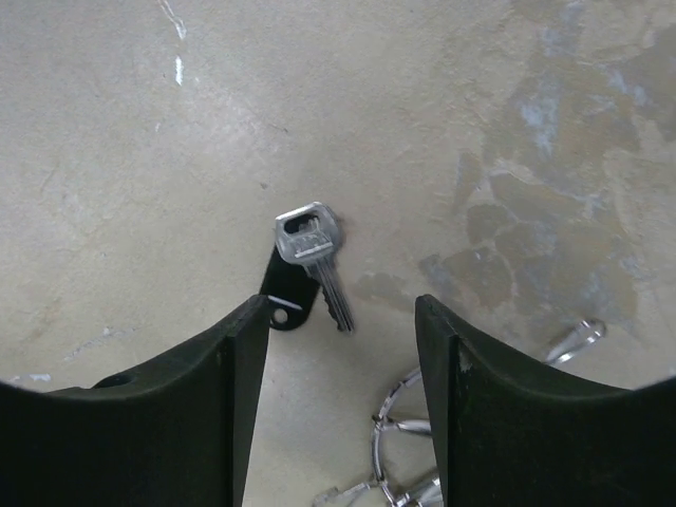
pixel (217, 423) depth value ... 88mm
3D dist pixel (635, 221) to pixel (304, 449) ... 165mm
pixel (396, 343) distance from lens ... 171mm
pixel (239, 464) or pixel (421, 323) farther away ... pixel (421, 323)
distance pixel (421, 323) to pixel (239, 464) ... 70mm
pixel (635, 221) distance to camera ... 162mm
range to pixel (312, 491) ... 182mm
pixel (304, 449) depth from viewpoint ... 179mm
